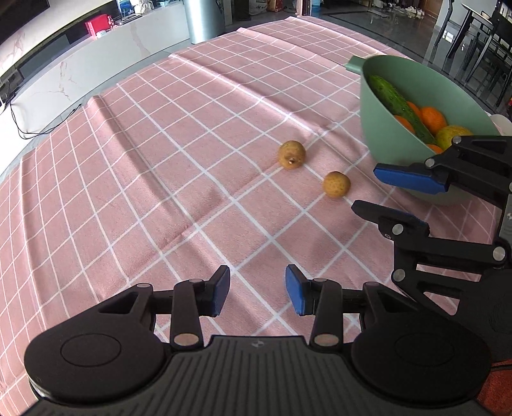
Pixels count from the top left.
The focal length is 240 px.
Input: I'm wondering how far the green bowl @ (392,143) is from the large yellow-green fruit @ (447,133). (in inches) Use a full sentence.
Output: The large yellow-green fruit @ (447,133) and the green bowl @ (392,143) sit about 4.3 in from each other.
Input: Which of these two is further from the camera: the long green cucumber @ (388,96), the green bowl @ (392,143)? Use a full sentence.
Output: Between the long green cucumber @ (388,96) and the green bowl @ (392,143), the one lying at greater depth is the long green cucumber.
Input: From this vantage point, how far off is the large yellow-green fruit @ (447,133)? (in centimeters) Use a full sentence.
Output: Relative to the camera, the large yellow-green fruit @ (447,133) sits at a depth of 19.3 cm.
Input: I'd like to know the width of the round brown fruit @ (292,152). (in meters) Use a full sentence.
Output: To grasp the round brown fruit @ (292,152), the gripper must open about 0.026 m.
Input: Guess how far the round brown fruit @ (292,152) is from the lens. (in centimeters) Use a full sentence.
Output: The round brown fruit @ (292,152) appears at a camera distance of 20.8 cm.
